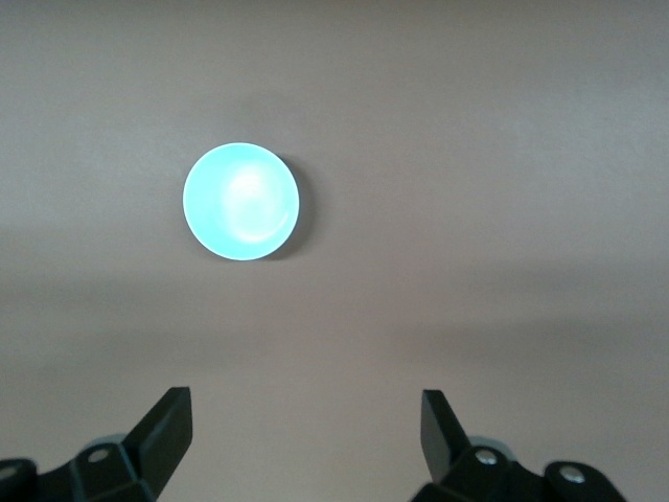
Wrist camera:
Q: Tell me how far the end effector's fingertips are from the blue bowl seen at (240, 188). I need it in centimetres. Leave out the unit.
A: 32.9
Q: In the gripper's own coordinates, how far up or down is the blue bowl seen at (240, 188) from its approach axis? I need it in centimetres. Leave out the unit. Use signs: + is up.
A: 9.7
